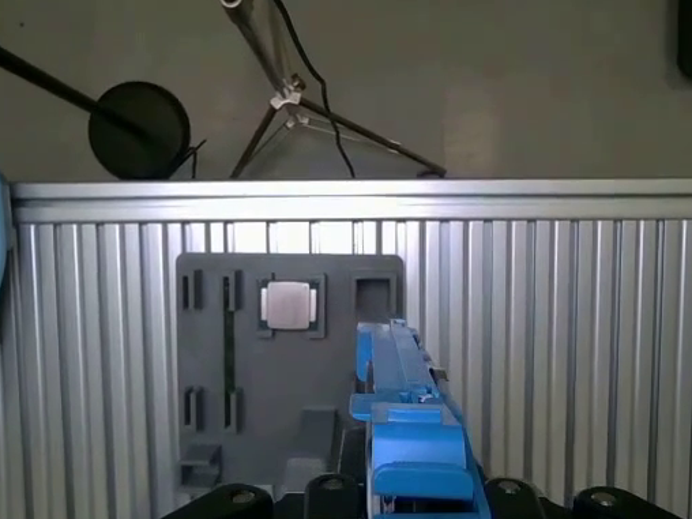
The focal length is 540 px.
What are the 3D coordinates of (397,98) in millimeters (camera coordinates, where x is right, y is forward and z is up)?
(121, 1291, 380)

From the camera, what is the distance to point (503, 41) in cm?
129.9

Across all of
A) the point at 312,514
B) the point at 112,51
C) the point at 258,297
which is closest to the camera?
the point at 312,514

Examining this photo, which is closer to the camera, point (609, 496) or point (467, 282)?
point (609, 496)

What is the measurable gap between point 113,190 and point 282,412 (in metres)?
0.252

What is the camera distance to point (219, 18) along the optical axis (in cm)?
129.4

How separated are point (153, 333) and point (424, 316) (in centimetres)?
24.9

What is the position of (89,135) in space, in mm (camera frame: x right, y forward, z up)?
(-582, 1235, 281)

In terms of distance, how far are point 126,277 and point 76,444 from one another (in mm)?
162

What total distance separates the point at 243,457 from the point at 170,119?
953mm

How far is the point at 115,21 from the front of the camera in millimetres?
1293

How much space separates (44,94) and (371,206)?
1.148 metres

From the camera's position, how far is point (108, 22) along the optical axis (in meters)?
1.293

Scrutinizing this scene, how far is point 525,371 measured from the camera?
0.494 metres

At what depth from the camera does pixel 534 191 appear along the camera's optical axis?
491 mm

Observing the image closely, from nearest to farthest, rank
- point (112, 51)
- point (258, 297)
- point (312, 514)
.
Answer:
point (312, 514)
point (258, 297)
point (112, 51)

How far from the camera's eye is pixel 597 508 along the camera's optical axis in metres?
0.106

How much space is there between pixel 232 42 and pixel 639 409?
116.5 cm

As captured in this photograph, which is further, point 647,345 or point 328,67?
point 328,67

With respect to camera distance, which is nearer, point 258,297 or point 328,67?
point 258,297

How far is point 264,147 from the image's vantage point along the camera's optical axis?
125.9 cm

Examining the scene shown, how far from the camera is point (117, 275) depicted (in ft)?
1.624

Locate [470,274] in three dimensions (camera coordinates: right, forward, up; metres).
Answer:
(0.114, 0.494, -0.014)
